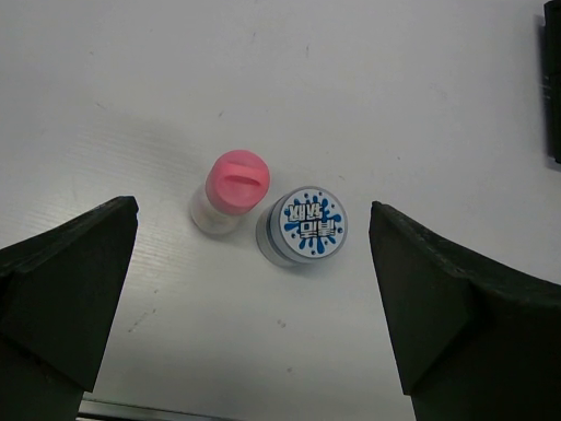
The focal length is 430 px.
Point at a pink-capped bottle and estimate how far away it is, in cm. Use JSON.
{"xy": [237, 183], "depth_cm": 29.0}
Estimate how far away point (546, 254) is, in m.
0.498
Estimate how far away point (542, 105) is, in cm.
57.2
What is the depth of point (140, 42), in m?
0.439
